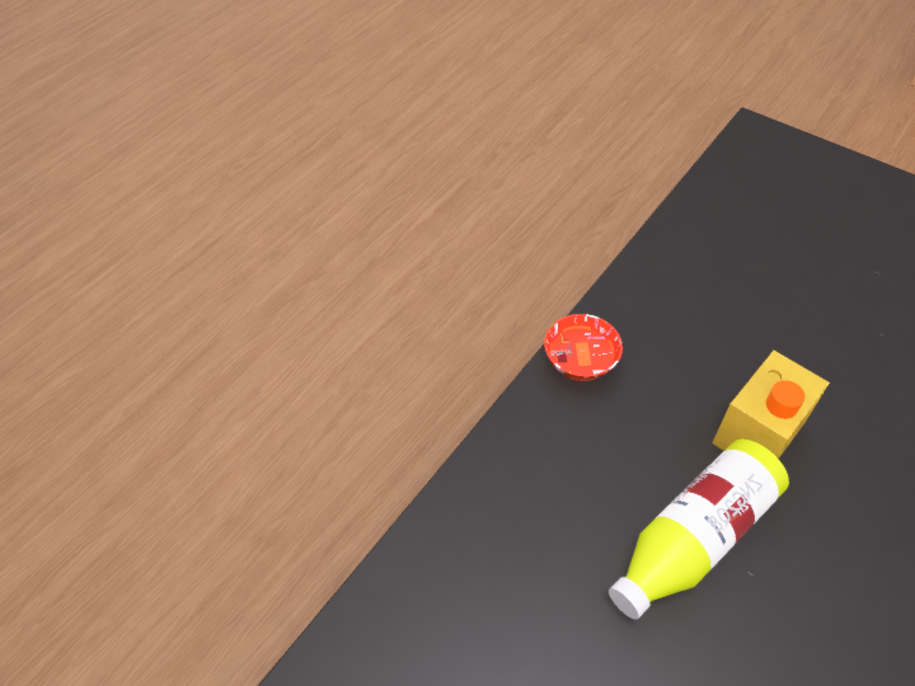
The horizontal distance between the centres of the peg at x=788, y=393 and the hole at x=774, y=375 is 3.1 centimetres.
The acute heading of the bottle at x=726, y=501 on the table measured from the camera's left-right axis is 42 degrees.
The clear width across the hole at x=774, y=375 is 1.2 centimetres.
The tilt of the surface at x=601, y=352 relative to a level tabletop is 0 degrees.
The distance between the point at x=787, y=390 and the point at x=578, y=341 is 20.8 centimetres.
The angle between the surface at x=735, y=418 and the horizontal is 90 degrees.
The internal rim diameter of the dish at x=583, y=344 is 7.1 centimetres.
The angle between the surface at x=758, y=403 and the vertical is 90 degrees.
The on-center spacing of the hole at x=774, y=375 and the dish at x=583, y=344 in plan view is 16.9 centimetres.
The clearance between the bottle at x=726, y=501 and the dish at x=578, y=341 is 12.8 centimetres.
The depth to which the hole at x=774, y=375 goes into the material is 0.4 centimetres.
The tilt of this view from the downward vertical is 37 degrees.
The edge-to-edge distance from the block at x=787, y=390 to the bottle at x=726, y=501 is 0.9 centimetres.
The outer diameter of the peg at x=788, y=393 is 2.7 centimetres.
